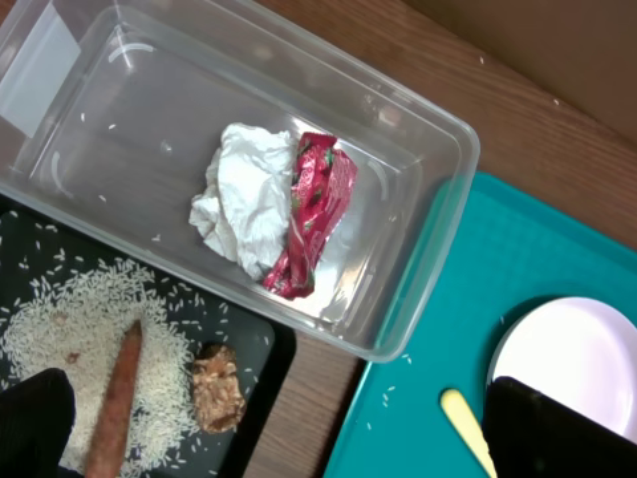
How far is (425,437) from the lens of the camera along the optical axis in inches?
15.87

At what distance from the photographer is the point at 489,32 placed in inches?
17.14

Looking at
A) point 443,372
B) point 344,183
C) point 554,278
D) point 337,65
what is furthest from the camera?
point 554,278

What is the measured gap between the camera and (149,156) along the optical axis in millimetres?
356

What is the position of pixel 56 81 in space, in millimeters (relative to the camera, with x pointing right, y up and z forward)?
(-201, 121, 312)

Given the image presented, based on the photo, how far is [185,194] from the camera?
36.2 centimetres

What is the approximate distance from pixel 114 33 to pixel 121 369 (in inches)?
11.04

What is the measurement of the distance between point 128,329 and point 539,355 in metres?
0.384

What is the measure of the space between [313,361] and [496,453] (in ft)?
0.987

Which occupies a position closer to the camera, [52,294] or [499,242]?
[52,294]

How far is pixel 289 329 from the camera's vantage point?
374 mm

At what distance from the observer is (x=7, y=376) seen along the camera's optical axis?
0.315 m

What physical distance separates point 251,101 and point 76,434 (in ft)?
1.029

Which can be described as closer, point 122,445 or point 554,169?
point 122,445

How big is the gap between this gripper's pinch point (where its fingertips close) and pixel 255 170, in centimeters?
26.2

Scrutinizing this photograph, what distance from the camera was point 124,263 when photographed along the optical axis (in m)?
0.345

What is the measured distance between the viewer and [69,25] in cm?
29.8

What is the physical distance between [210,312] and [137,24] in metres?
0.256

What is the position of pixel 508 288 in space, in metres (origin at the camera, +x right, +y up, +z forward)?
(0.186, -0.049, 0.440)

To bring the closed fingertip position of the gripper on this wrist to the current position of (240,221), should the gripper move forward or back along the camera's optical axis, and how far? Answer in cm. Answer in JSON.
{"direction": "forward", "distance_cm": 23.5}

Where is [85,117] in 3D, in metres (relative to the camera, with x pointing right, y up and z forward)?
(-0.195, 0.102, 0.343)

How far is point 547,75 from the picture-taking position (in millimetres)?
457

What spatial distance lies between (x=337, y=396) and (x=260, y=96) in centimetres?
27.8

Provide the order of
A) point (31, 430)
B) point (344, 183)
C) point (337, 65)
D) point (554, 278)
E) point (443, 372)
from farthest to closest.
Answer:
point (554, 278) → point (443, 372) → point (344, 183) → point (337, 65) → point (31, 430)

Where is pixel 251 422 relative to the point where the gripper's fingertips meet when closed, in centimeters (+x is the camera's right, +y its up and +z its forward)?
(-4.7, -12.0, 26.2)

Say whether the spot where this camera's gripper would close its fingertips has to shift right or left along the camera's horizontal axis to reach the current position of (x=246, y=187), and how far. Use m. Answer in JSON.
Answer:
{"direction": "left", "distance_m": 0.047}

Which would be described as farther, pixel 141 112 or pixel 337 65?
pixel 141 112
